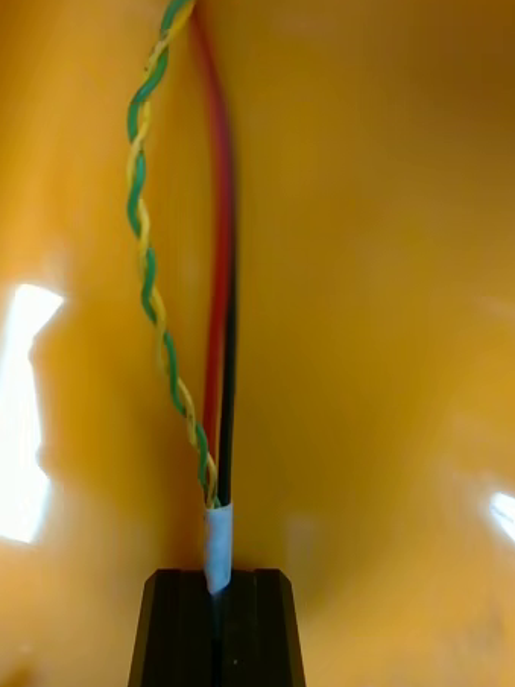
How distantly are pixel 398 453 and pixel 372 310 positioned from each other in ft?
0.08

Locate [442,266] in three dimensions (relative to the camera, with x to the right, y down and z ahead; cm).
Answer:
(2.6, -1.1, 8.4)

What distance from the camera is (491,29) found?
2.82 inches

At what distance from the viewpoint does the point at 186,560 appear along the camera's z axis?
10.4 cm

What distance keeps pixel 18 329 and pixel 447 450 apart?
2.67 inches

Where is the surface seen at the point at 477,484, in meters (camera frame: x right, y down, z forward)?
(0.035, 0.022, 0.099)

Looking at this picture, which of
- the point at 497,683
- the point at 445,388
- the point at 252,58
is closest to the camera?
the point at 252,58

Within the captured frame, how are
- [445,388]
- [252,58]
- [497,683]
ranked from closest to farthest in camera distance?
[252,58], [445,388], [497,683]

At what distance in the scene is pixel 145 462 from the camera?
9.6cm

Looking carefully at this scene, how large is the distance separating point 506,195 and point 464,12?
0.02m

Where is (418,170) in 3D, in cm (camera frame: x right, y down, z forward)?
(2.1, -2.3, 7.9)

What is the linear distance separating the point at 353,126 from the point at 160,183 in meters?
0.03

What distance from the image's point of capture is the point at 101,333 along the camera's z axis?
86 millimetres

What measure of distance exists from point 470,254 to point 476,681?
83 mm

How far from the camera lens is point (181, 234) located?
0.08 metres

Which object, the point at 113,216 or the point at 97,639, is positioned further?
the point at 97,639

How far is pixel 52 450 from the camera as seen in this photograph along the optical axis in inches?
3.70

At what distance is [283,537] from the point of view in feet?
0.34

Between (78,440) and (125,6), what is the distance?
6.2cm

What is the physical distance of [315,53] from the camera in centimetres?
7.2

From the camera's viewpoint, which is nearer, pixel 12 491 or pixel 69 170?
pixel 69 170

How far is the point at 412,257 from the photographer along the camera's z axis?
84mm

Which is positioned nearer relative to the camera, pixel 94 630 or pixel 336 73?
pixel 336 73
